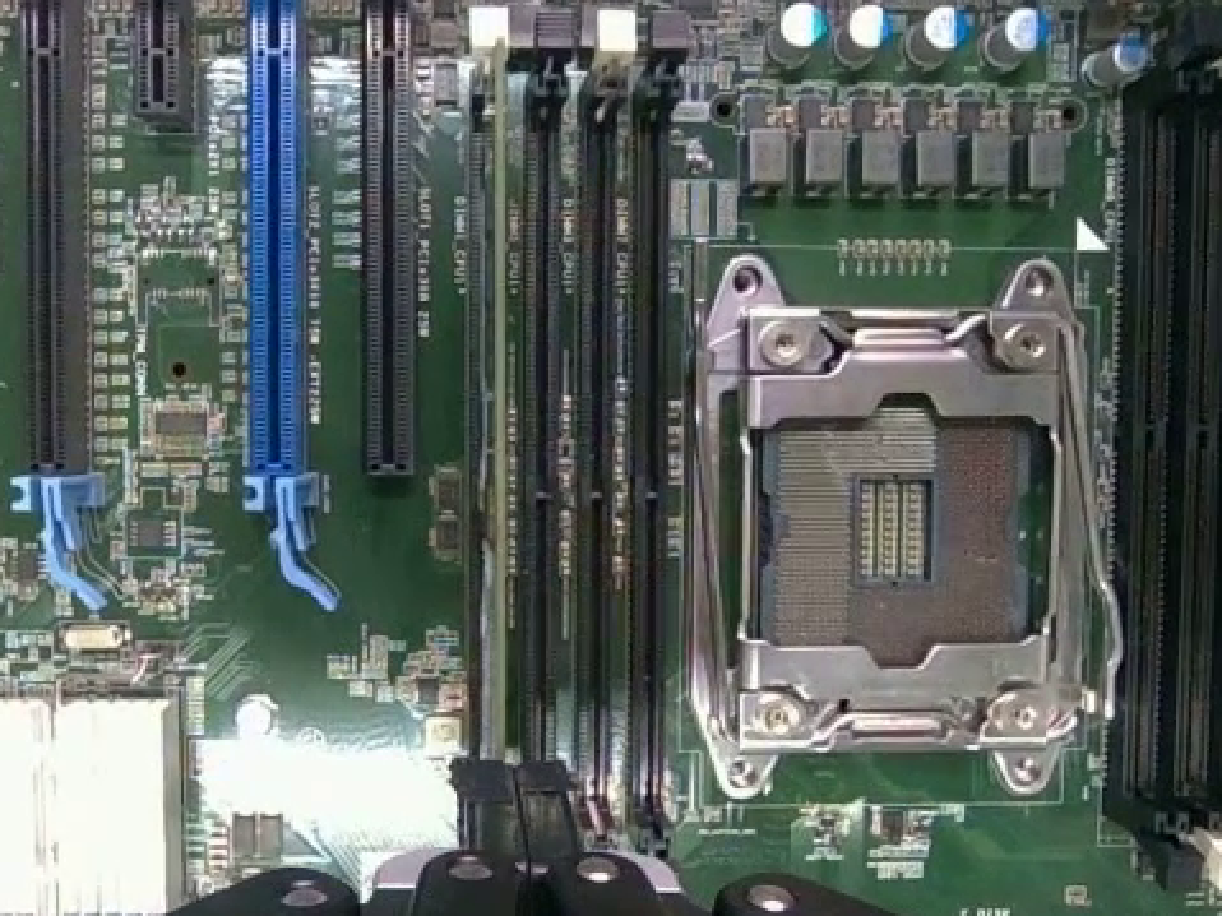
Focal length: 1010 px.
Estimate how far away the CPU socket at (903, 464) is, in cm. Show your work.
Real size ≈ 8.3 cm
Endpoints: (903, 310), (903, 748)
Size in pixels = 748 - 310 = 438 px
Depth = focal length * real size / size in pixels = 1010 * 8.3 / 438 = 19.1 cm
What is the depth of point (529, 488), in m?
0.191
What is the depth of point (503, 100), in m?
0.182
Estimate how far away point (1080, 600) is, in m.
0.192
